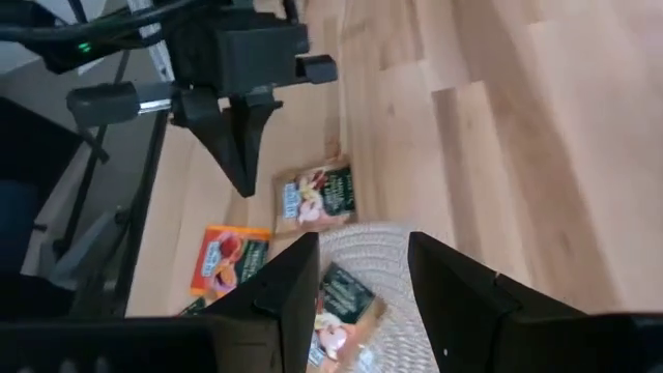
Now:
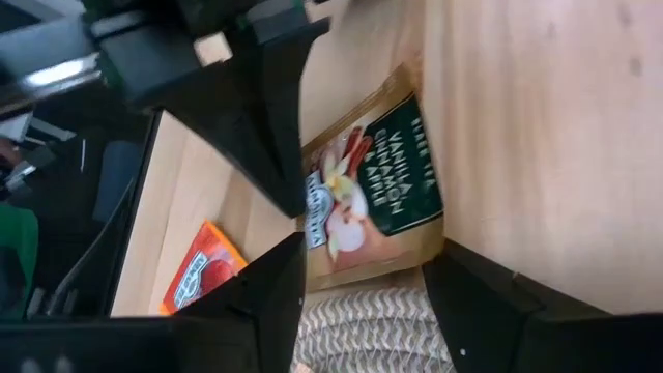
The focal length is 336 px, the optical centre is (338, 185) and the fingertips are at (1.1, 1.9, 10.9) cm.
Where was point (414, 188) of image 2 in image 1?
[344, 200]
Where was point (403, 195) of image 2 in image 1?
[340, 202]
